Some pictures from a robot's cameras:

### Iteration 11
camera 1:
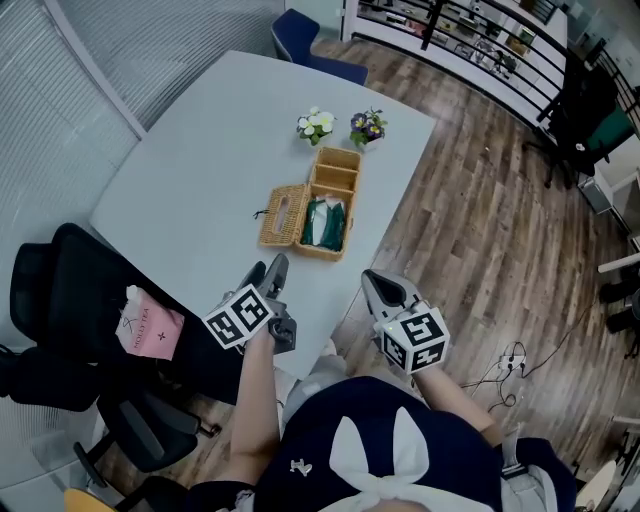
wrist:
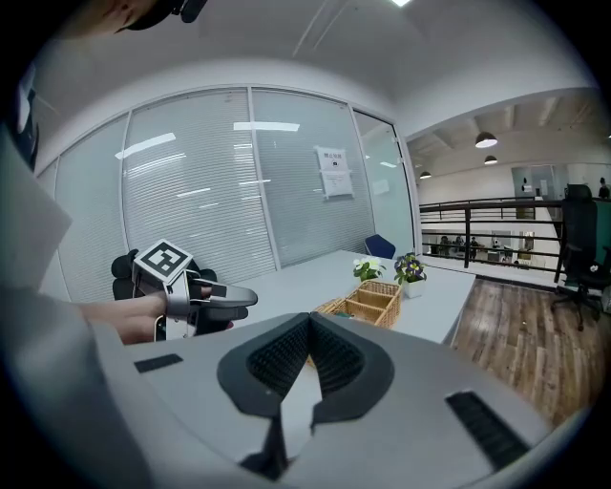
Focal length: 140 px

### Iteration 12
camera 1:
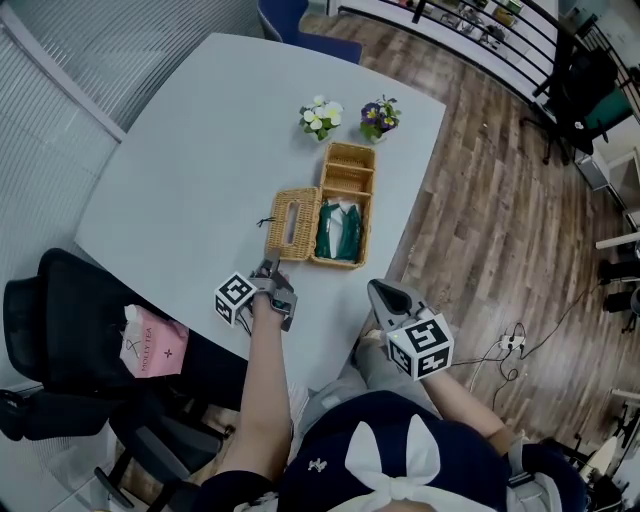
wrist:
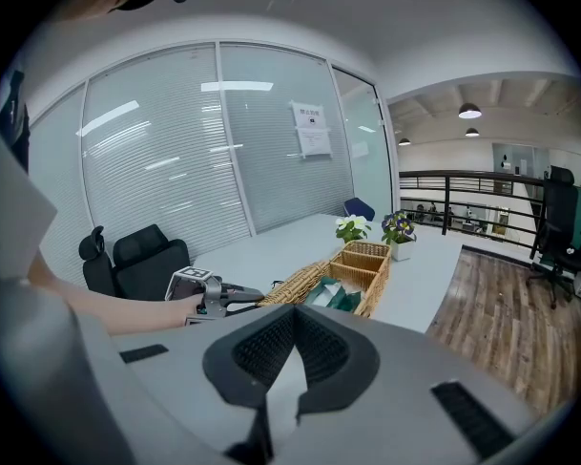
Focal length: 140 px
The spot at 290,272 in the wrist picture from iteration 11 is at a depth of 38.1 in.
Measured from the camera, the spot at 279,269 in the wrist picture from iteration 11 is 42.5 in away.
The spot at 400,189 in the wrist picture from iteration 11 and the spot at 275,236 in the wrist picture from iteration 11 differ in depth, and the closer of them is the spot at 275,236 in the wrist picture from iteration 11.
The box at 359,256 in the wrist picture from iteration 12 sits 13.7 in from the camera.
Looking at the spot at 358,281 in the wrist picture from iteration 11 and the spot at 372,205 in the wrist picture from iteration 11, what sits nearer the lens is the spot at 358,281 in the wrist picture from iteration 11.
